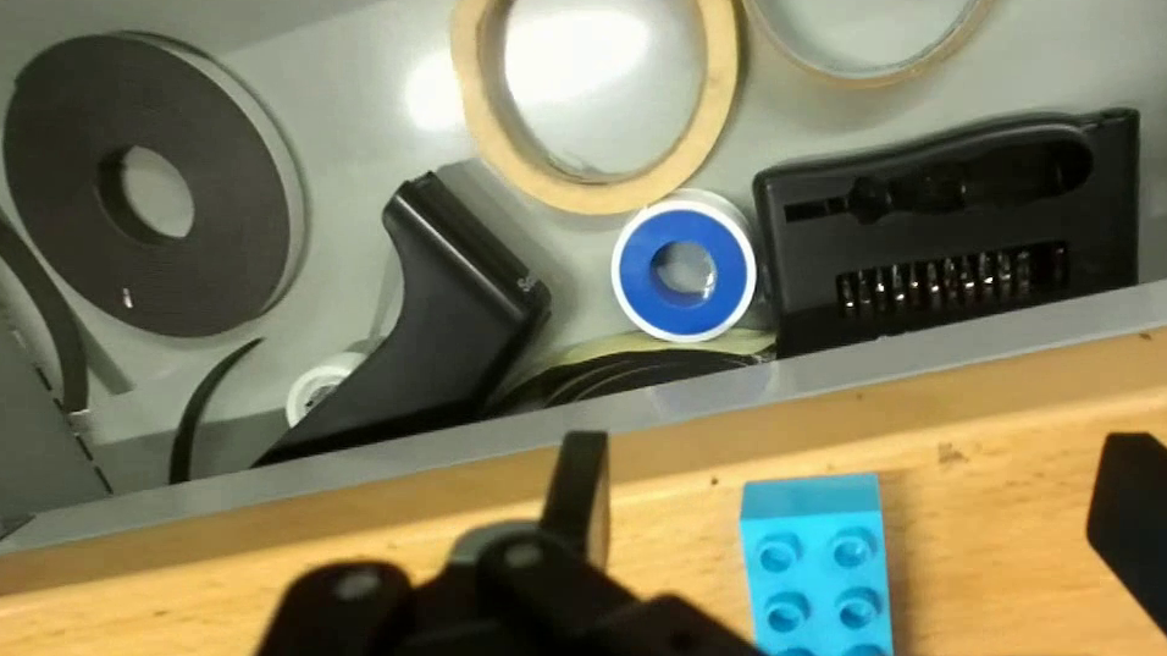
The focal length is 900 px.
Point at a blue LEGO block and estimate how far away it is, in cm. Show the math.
Position in the image: (819, 574)
Edge pixels: (747, 580), (887, 567)
Apparent size = sqrt((887 - 747)**2 + (580 - 567)**2) = 141 px
Real size ~ 3.4 cm
Distance from the camera = focal length * real size / apparent size = 900 * 3.4 / 141 = 21.7 cm
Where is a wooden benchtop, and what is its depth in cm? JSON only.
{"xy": [1007, 518], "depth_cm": 22.9}
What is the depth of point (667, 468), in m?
0.244
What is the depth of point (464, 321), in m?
0.337
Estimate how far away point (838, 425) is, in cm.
23.9
